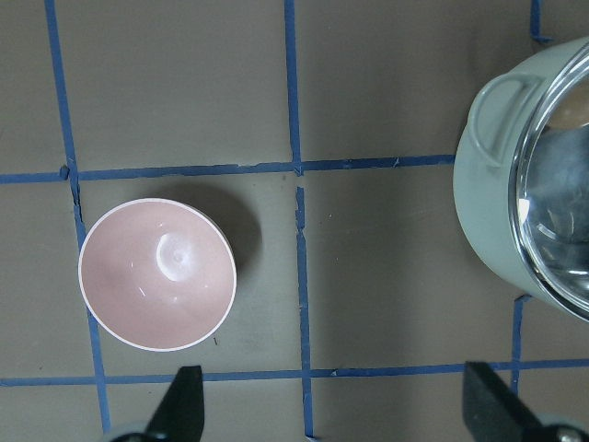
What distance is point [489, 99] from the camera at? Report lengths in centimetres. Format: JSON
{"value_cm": 33}
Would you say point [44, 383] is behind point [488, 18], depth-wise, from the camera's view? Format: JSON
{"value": true}
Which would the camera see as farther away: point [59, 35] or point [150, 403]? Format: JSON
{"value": "point [150, 403]"}
